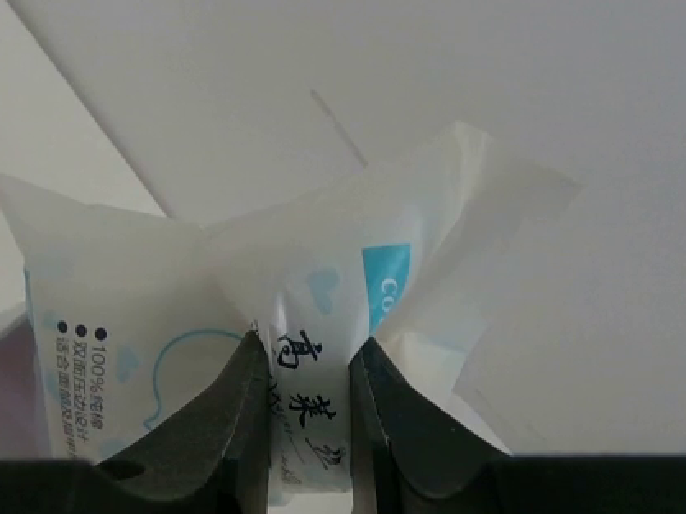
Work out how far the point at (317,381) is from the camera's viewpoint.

Approx. 13.4 cm

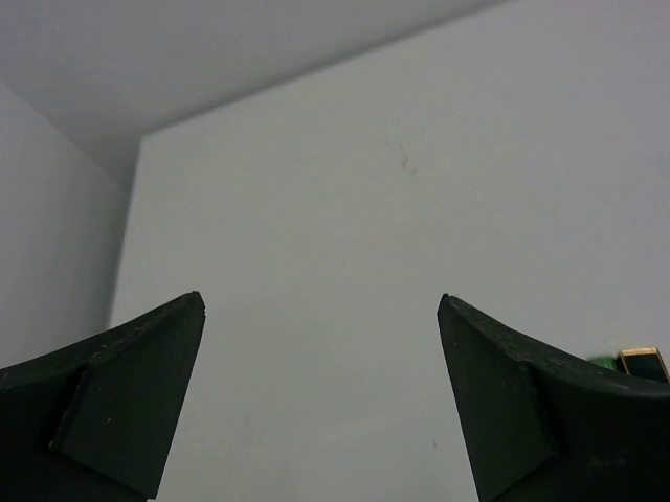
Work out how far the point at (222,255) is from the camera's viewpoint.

Approx. 44.6 cm

